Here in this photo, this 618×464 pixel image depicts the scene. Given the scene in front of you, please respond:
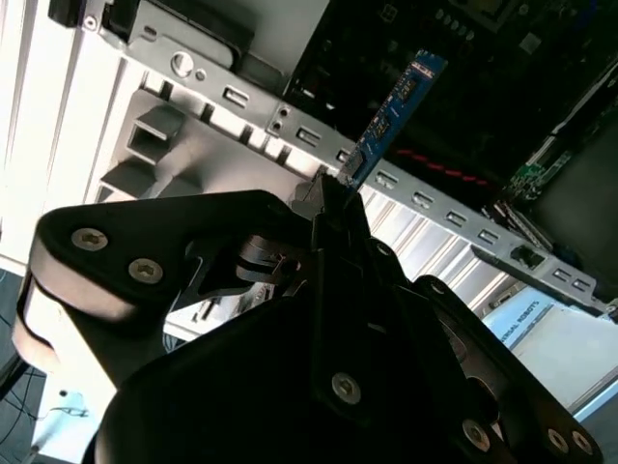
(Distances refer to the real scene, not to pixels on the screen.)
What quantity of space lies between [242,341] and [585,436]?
0.082 m

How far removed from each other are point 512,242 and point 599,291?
0.097 metres

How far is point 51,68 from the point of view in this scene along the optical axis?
1.091 feet

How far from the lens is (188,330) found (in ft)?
1.608

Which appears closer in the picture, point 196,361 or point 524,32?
point 196,361

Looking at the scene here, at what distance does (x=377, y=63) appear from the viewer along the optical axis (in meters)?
0.308

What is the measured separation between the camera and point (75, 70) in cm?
33.3

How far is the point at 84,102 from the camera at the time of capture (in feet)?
1.139

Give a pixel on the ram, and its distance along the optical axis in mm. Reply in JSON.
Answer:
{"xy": [393, 113], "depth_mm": 142}

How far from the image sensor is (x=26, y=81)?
34.0cm

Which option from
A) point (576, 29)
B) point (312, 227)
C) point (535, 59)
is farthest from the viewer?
point (535, 59)

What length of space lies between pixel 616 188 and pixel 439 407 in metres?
0.319

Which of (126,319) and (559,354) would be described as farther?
(559,354)

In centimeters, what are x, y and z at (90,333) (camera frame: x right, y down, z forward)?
(-4.1, 2.0, 7.2)

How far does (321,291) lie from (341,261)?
16mm

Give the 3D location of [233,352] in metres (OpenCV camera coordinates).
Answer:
(-0.014, 0.023, 0.071)

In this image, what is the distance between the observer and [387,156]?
191 mm

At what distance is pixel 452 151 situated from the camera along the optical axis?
7.68 inches

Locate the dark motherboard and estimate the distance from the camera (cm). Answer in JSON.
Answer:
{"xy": [484, 57], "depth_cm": 30.2}
